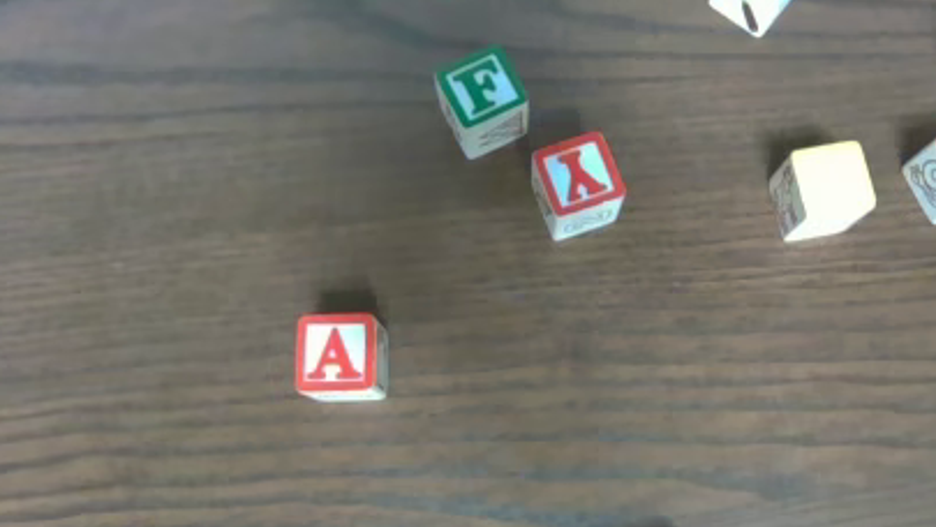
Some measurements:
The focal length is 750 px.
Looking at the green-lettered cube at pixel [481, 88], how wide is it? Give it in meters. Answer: 0.034 meters
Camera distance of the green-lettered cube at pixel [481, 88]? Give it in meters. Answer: 0.310 meters
